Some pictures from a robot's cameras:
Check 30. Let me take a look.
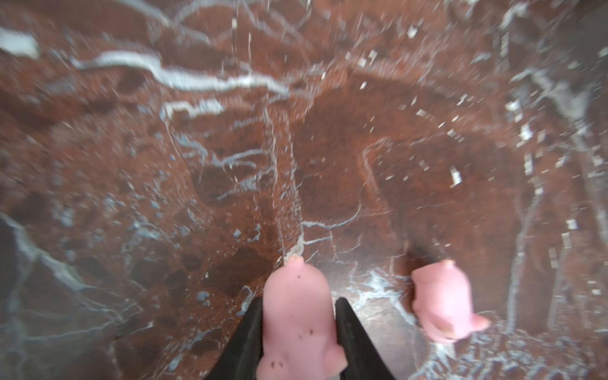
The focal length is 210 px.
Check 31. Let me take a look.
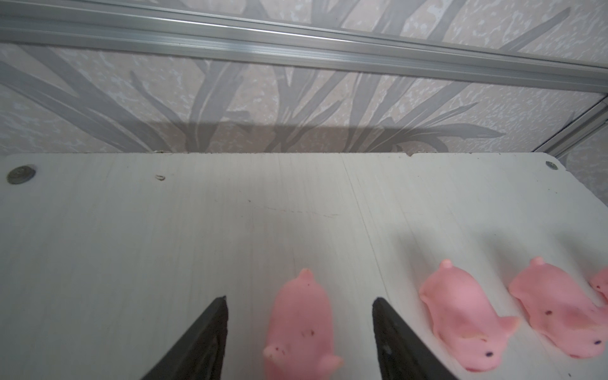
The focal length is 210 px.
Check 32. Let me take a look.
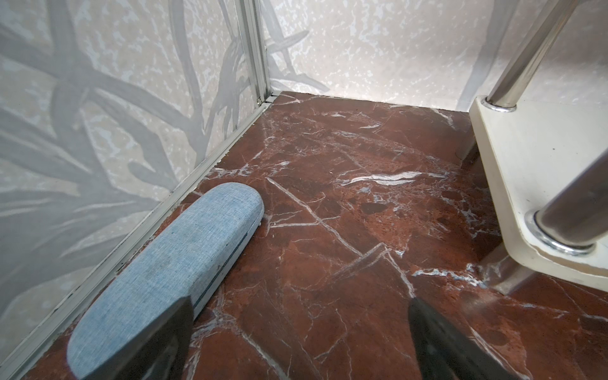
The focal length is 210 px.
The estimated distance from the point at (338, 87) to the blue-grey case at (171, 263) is four hundred five millimetres.
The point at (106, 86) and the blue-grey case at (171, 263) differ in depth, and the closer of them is the blue-grey case at (171, 263).
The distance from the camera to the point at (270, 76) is four hundred sixty-three millimetres.
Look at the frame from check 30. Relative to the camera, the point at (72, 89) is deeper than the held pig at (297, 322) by forty-six millimetres.
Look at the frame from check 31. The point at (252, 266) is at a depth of one hundred twenty-six millimetres.
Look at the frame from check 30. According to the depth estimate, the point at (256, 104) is one hundred forty-three millimetres from the camera.
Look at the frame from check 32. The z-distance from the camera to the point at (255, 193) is two hundred nine millimetres.
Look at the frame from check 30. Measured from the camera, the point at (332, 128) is one hundred fifty-one millimetres away.
